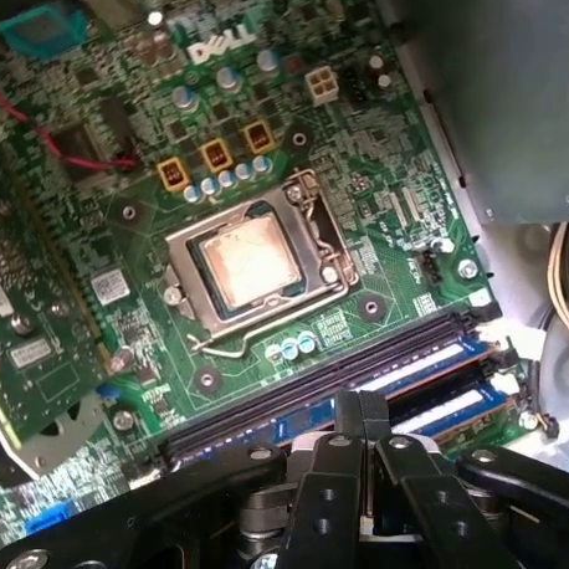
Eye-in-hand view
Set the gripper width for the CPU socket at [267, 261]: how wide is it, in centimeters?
The CPU socket at [267, 261] measures 5 cm across.
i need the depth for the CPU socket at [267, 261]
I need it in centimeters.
The range from the camera to the CPU socket at [267, 261] is 20 cm.
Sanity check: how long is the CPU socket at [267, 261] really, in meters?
Physically, the CPU socket at [267, 261] is about 0.07 m in length.
